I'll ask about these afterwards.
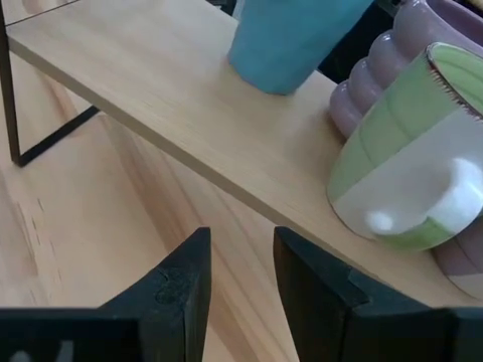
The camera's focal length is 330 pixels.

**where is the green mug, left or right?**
right

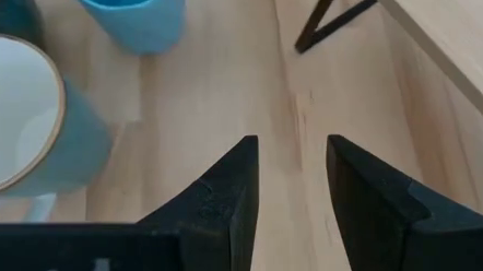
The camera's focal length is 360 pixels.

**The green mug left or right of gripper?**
left

